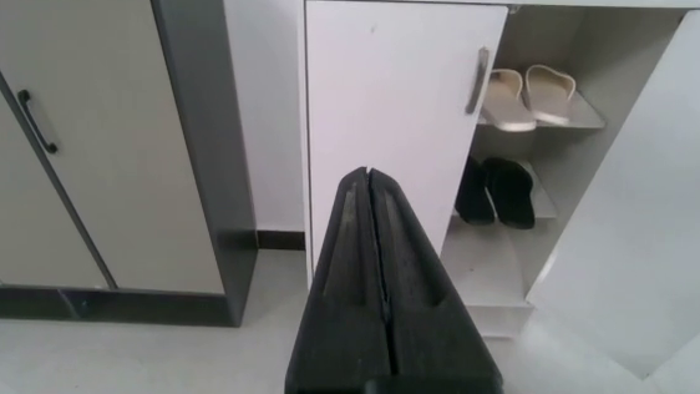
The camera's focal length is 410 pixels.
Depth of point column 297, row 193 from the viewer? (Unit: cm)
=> In camera coordinates, point column 297, row 193 has a depth of 99.0 centimetres.
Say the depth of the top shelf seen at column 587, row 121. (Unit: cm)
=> The top shelf seen at column 587, row 121 lies at roughly 64.3 centimetres from the camera.
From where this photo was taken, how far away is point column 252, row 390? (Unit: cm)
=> Point column 252, row 390 is at a depth of 84.5 centimetres.
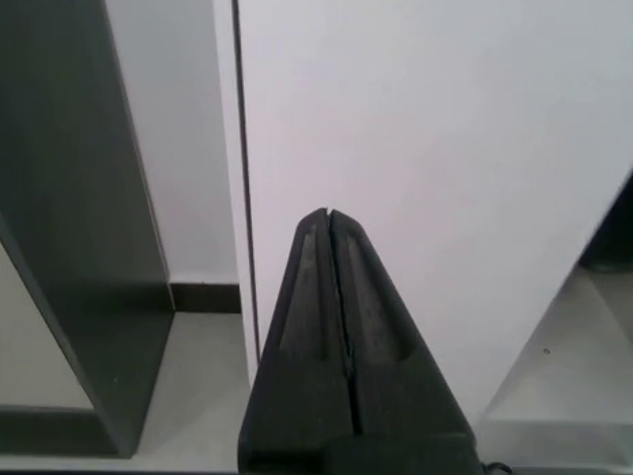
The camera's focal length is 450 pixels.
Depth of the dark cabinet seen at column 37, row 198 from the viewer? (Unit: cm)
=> In camera coordinates, the dark cabinet seen at column 37, row 198 has a depth of 34.3 centimetres.
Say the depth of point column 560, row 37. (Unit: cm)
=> Point column 560, row 37 lies at roughly 22.8 centimetres from the camera.
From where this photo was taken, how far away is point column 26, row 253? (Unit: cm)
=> Point column 26, row 253 is at a depth of 33.1 centimetres.
